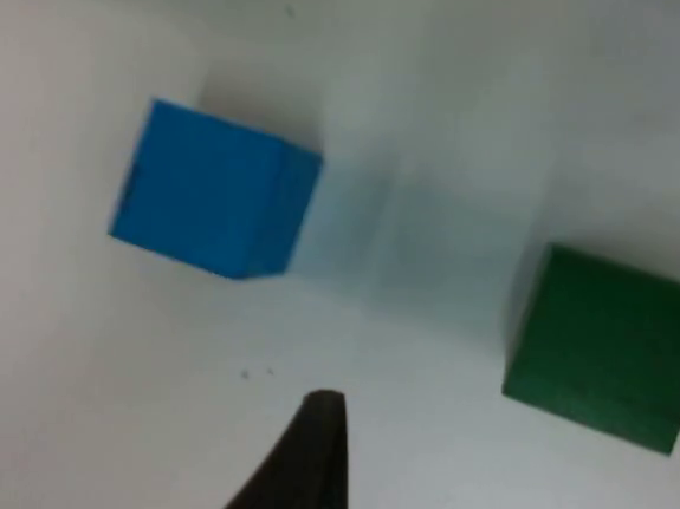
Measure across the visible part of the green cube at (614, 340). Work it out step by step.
Actual size ≈ 4.7 cm
Edges: (584, 425), (639, 270)
Size in pixels = √((639 - 584)² + (425 - 270)²) = 164 px
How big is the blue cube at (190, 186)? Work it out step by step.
Actual size ≈ 6.2 cm
Edges: (131, 167), (301, 223)
Size in pixels = √((301 - 131)² + (223 - 167)²) = 179 px
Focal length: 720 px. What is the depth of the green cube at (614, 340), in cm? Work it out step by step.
Distance = focal length × actual size / size in pixels = 720 × 4.7 / 164 = 20.6 cm
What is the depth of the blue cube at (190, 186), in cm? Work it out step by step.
Distance = focal length × actual size / size in pixels = 720 × 6.2 / 179 = 24.9 cm
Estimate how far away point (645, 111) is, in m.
0.251
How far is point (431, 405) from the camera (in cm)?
26.2
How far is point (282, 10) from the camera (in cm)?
28.1
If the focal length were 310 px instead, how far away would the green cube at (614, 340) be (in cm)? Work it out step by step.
Distance = focal length × actual size / size in pixels = 310 × 4.7 / 164 = 8.9 cm
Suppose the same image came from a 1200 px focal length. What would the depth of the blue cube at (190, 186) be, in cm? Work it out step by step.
Distance = focal length × actual size / size in pixels = 1200 × 6.2 / 179 = 41.6 cm
